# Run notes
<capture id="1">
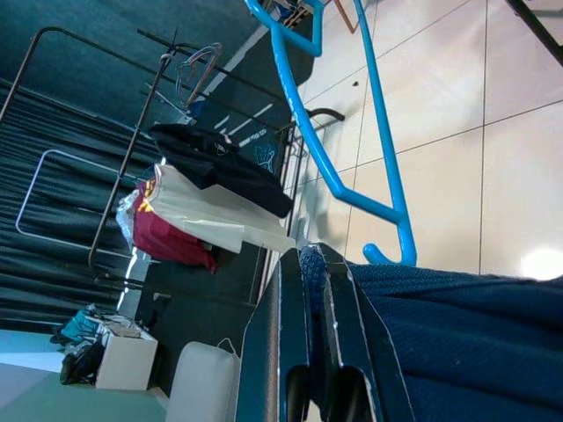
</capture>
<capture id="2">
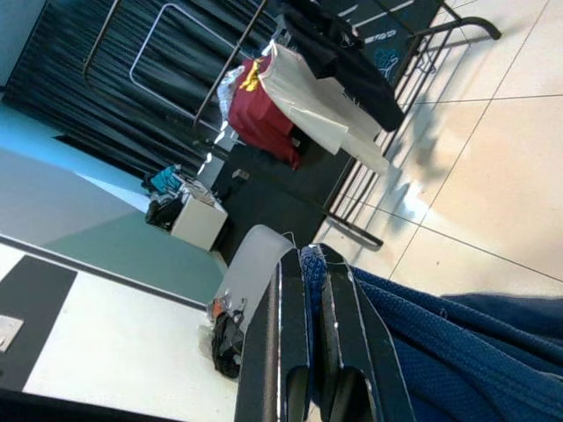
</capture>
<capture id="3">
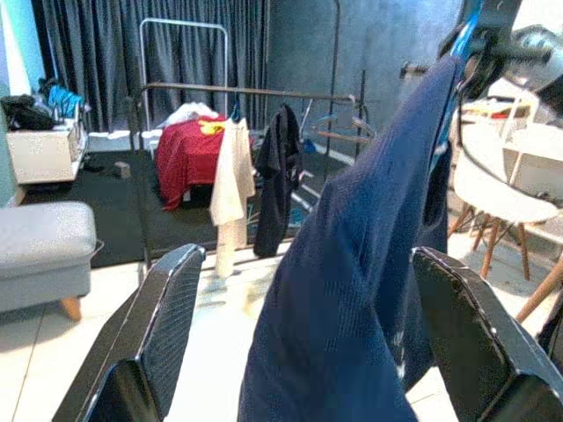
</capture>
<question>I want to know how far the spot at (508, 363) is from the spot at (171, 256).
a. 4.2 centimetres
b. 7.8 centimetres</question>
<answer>b.</answer>
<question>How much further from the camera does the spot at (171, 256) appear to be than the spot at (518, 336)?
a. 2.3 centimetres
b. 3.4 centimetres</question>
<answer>a.</answer>
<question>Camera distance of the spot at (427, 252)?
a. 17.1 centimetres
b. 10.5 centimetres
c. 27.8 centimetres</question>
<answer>b.</answer>
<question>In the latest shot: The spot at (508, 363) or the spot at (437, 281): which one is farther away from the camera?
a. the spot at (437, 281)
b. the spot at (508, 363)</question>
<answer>a.</answer>
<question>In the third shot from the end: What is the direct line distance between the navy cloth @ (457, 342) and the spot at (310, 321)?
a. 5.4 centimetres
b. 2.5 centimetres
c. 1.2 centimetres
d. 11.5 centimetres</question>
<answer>a.</answer>
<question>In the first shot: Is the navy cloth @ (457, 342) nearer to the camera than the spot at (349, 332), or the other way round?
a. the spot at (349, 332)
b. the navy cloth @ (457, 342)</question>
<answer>a.</answer>
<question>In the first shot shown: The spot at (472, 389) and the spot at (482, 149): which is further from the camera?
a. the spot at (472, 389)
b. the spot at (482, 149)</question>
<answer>b.</answer>
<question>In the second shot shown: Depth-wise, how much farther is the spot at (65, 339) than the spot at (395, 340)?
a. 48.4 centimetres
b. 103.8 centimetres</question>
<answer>b.</answer>
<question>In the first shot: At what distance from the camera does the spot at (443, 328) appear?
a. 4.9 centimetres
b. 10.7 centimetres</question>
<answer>b.</answer>
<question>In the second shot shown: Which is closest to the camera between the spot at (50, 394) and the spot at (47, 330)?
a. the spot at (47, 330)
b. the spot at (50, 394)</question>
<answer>b.</answer>
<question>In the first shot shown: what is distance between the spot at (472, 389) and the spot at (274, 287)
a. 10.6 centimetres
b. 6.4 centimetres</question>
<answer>b.</answer>
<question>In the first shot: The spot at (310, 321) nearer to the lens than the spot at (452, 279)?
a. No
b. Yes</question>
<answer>b.</answer>
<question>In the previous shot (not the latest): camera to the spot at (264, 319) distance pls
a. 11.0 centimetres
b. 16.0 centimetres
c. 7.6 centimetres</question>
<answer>c.</answer>
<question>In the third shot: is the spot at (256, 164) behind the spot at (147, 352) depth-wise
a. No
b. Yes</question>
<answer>b.</answer>
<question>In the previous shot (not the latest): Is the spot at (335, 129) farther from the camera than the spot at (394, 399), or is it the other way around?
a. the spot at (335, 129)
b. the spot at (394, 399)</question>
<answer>a.</answer>
